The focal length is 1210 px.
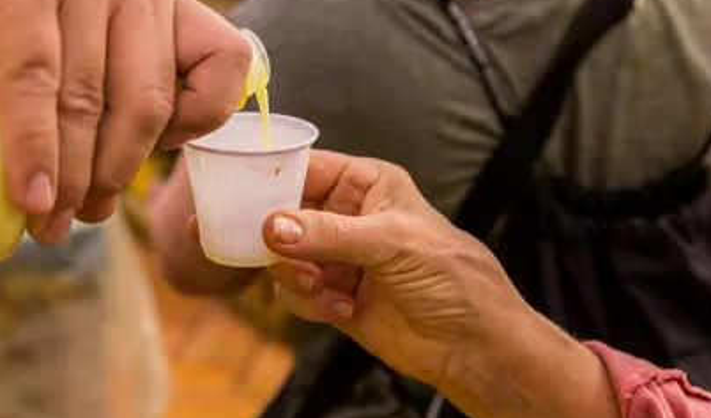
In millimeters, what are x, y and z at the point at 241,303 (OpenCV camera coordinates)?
(-267, 221, 2823)

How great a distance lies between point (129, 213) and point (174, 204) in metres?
2.50

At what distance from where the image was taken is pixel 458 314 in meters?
0.67

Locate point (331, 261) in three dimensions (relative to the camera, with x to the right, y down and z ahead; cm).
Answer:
(-1, 3, 62)

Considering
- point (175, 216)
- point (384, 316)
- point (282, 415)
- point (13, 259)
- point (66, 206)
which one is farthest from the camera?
point (13, 259)

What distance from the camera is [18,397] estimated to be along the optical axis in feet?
5.49

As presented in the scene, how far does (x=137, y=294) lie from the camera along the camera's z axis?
5.77ft

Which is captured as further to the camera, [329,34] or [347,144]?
[329,34]

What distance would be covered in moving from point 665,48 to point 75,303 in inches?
39.1

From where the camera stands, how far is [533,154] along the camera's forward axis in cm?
89

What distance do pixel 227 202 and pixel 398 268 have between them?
0.35 feet

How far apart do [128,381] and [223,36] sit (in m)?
1.28

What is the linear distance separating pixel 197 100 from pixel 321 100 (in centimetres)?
26

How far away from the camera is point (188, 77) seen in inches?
20.4

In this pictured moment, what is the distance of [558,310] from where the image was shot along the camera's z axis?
720 mm

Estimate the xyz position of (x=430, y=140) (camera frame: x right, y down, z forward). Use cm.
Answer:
(5, -5, 82)

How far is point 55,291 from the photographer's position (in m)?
1.66

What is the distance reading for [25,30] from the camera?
0.47 m

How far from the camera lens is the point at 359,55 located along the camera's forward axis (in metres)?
0.90

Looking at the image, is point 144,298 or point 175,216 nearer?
point 175,216

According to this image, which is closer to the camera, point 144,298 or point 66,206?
point 66,206

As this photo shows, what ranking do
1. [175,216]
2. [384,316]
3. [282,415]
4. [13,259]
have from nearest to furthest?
1. [384,316]
2. [175,216]
3. [282,415]
4. [13,259]

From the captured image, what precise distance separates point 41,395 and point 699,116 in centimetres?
106
